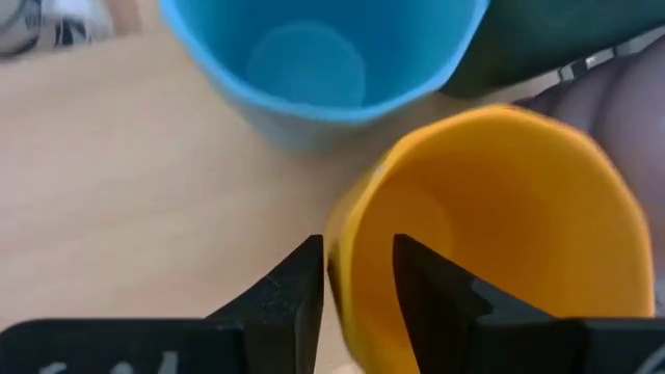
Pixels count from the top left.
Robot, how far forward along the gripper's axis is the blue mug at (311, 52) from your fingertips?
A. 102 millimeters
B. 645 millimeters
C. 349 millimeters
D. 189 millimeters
A
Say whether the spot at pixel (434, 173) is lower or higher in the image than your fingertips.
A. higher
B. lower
A
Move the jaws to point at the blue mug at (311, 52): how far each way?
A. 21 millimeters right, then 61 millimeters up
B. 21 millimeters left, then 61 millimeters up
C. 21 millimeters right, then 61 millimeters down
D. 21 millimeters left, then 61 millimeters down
B
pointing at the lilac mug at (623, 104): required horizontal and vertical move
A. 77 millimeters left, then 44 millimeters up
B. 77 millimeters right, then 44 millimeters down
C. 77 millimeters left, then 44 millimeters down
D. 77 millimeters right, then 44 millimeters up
D
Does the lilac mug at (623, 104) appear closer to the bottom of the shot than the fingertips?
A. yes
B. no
B
